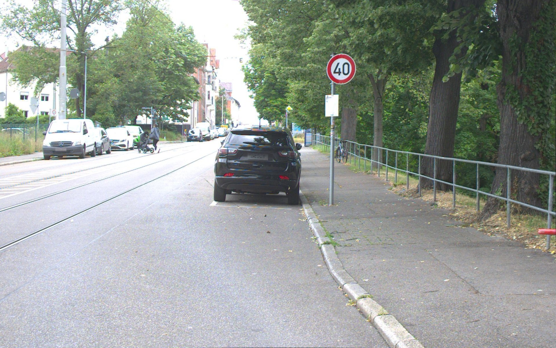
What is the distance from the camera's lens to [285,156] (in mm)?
20028

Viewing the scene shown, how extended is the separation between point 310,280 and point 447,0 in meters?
12.9

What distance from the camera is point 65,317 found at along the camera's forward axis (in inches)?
314

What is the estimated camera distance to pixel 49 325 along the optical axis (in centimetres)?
771

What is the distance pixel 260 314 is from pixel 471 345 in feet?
7.08

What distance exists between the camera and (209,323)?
791 cm

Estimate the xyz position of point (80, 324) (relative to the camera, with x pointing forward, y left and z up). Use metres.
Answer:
(7.67, 1.52, -1.18)

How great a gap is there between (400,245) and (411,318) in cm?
499

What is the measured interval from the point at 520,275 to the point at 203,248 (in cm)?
440

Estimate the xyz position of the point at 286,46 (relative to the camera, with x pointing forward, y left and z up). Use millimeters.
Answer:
(35409, -365, 4380)

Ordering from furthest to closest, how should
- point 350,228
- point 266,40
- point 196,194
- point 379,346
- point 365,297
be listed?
point 266,40, point 196,194, point 350,228, point 365,297, point 379,346

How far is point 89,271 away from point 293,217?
756 centimetres

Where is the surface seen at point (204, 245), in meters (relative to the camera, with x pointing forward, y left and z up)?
(13.08, 0.95, -0.98)

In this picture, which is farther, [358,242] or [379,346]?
[358,242]

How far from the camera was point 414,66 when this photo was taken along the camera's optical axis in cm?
2234

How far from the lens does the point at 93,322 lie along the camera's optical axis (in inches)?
307

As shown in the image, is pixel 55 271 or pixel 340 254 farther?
pixel 340 254

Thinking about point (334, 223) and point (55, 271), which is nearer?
point (55, 271)

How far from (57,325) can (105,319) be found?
0.46 meters

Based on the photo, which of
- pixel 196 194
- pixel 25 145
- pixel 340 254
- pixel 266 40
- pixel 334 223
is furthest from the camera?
pixel 25 145

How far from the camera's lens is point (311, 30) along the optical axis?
34.1 meters

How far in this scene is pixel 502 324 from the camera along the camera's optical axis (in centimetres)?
732

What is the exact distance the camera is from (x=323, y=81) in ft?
120
